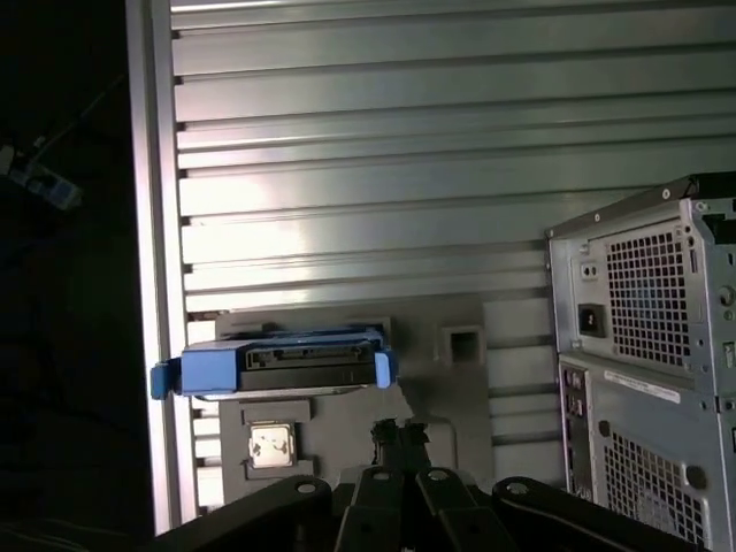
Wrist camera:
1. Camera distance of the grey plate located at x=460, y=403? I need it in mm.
365 millimetres
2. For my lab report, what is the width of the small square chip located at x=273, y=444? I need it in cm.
3.5 centimetres
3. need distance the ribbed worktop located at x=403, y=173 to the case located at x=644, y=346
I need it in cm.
21.5 centimetres
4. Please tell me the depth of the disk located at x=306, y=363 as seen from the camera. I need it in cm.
21.7 centimetres
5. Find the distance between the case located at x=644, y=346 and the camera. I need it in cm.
27.3 centimetres
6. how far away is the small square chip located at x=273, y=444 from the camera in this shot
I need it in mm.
347 millimetres
